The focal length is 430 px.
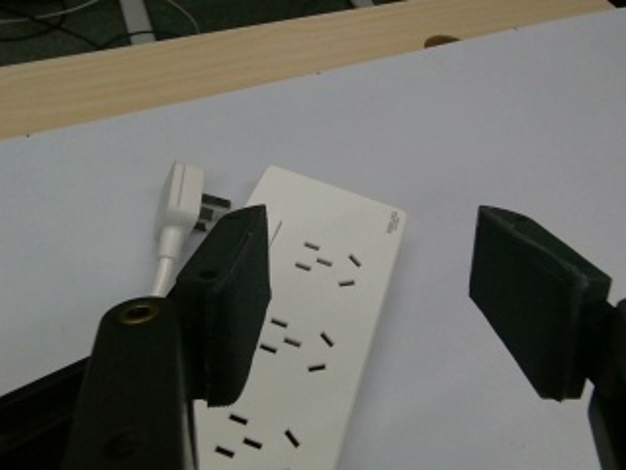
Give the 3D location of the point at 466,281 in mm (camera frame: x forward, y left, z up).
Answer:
(242, -89, -27)

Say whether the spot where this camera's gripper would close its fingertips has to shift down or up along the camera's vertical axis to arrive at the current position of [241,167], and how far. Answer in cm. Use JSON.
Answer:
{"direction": "up", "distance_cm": 4.5}

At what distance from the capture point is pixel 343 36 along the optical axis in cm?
38.9

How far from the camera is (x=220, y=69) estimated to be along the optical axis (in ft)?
1.148

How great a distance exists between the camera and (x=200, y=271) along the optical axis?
0.079 m

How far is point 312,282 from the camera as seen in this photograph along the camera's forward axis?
0.209 meters

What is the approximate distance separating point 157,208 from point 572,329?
0.229 metres

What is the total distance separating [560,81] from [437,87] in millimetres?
115

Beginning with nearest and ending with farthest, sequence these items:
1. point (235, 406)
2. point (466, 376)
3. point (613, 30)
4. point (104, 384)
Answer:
point (104, 384) < point (235, 406) < point (466, 376) < point (613, 30)

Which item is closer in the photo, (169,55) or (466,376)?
(466,376)

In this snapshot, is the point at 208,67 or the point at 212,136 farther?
the point at 208,67

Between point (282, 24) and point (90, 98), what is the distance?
0.581 feet

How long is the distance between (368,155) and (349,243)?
89 mm

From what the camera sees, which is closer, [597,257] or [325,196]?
[325,196]

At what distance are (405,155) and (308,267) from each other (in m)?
0.122

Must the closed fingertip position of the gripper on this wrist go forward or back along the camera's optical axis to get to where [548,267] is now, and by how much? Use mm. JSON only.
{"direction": "back", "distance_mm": 33}

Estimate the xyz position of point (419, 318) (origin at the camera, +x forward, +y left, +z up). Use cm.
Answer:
(22.8, -5.8, -4.5)

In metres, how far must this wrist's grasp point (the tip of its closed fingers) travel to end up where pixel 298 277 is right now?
0.104

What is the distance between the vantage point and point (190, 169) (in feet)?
0.754

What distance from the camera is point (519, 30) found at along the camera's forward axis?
1.247 feet

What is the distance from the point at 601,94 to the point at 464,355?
27.5 centimetres

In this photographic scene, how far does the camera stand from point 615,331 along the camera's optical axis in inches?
2.67

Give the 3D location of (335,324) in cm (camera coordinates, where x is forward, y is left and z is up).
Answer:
(19.9, -1.1, -4.2)

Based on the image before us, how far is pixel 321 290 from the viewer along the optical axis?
0.207 meters

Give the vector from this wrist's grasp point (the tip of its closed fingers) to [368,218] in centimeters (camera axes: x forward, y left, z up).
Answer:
(12.0, -1.3, 1.1)

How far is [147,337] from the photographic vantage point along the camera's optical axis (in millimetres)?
68

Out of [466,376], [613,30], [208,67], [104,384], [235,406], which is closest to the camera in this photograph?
[104,384]
